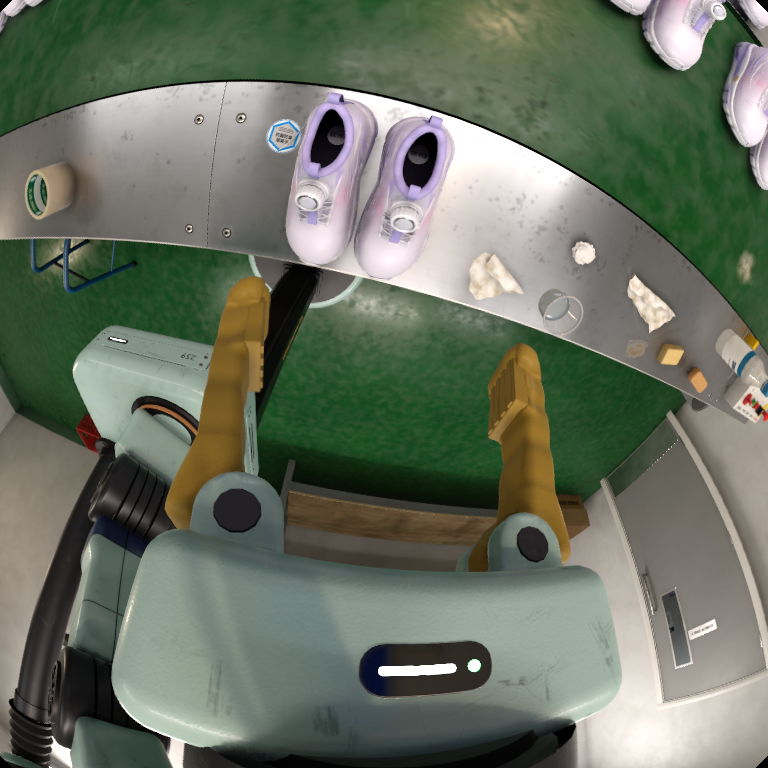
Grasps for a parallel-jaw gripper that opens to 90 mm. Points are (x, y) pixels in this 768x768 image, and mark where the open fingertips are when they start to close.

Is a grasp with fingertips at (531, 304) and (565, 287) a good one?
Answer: Yes

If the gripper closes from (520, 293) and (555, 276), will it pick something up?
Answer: No

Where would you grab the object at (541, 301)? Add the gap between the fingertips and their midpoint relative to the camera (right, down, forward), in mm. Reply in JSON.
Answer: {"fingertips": [[533, 307], [563, 286]], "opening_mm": 59, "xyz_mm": [248, -132, 431]}

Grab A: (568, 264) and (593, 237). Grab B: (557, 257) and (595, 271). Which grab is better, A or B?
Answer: A

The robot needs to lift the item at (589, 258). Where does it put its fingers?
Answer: [[572, 266], [590, 235]]

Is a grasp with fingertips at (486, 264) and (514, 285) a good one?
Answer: No

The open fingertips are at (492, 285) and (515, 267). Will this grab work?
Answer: Yes

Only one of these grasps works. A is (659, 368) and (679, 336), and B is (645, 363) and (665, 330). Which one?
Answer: A

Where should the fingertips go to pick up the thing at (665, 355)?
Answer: [[666, 367], [670, 335]]

